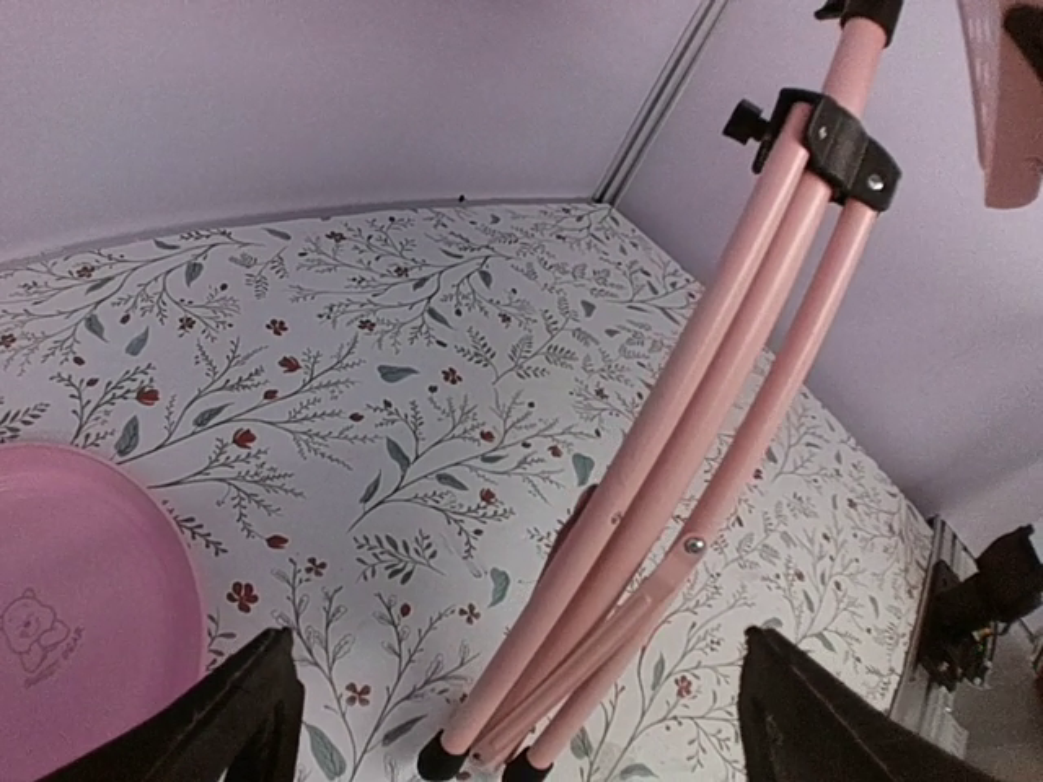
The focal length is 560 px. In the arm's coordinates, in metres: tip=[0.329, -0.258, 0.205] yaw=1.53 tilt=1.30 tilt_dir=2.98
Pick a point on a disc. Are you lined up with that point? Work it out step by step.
Disc: pixel (82, 619)
Going straight down, the gripper lands at: (355, 772)
Gap right in the picture ≈ -0.152 m
Gap up in the picture ≈ 0.035 m
Picture right, in the arm's axes = (cos(yaw), sin(yaw)) = (cos(1.53), sin(1.53)) = (0.041, 0.999)
Picture up, in the arm's axes = (-sin(yaw), cos(yaw)) = (-0.999, 0.041)
Move = gap right * picture right + gap up * picture up = -0.152 * (0.041, 0.999) + 0.035 * (-0.999, 0.041) = (-0.041, -0.150) m
Target = tip + move = (0.329, -0.258) + (-0.041, -0.150) = (0.288, -0.408) m
Distance to move = sqrt((-0.041)^2 + (-0.150)^2) = 0.156 m
Lined up (within 0.02 m)? 0.156 >= 0.02, so no
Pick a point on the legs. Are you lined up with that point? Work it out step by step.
Legs: pixel (683, 473)
Going straight down, the gripper lands at: (355, 772)
Gap right in the picture ≈ 0.066 m
Gap up in the picture ≈ 0.078 m
Picture right, in the arm's axes = (cos(yaw), sin(yaw)) = (cos(1.53), sin(1.53)) = (0.041, 0.999)
Picture up, in the arm's axes = (-sin(yaw), cos(yaw)) = (-0.999, 0.041)
Move = gap right * picture right + gap up * picture up = 0.066 * (0.041, 0.999) + 0.078 * (-0.999, 0.041) = (-0.075, 0.069) m
Target = tip + move = (0.329, -0.258) + (-0.075, 0.069) = (0.254, -0.189) m
Distance to move = sqrt((-0.075)^2 + 0.069^2) = 0.102 m
Lined up (within 0.02 m)? 0.102 >= 0.02, so no
